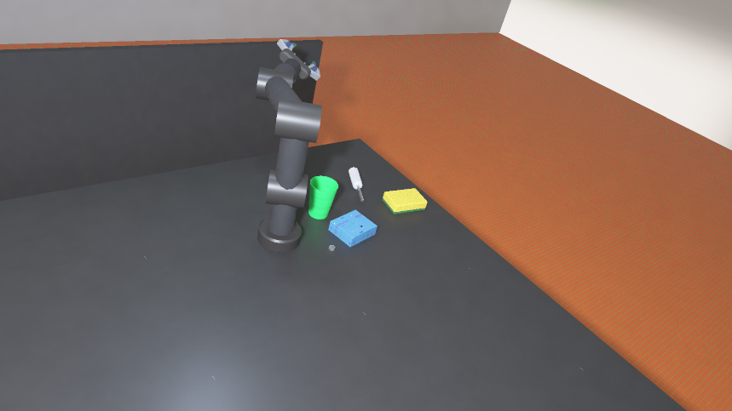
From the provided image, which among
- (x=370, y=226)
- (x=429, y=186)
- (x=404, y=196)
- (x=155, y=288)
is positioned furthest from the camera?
(x=429, y=186)

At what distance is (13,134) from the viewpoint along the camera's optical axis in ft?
4.290

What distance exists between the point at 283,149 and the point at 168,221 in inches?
13.49

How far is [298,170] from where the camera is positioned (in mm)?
1045

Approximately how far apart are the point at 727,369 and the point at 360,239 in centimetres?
198.1

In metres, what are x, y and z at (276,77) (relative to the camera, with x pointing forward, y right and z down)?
(1.190, -0.203, -0.290)

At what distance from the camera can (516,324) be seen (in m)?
1.131

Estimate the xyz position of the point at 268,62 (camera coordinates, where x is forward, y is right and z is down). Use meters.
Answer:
(1.641, -0.307, -0.448)

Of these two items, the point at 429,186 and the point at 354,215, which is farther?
the point at 429,186

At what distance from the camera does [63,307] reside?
2.996 feet

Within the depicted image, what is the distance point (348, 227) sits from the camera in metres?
1.231

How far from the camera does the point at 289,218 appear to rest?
3.679 ft

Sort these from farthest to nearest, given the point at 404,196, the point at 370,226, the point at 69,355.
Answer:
the point at 404,196 > the point at 370,226 > the point at 69,355

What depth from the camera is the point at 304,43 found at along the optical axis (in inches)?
66.34

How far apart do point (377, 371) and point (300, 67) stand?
767 mm

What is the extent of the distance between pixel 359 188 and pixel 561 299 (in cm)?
144.2

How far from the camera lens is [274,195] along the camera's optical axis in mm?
1070

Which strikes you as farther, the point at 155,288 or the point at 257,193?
the point at 257,193

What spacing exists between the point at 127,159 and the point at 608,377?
4.498 ft

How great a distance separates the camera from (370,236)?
1.266m

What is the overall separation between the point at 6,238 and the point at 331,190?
0.678 metres

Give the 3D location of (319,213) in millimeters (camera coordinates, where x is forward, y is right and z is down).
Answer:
(1265, -113, 18)

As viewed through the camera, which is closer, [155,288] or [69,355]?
[69,355]
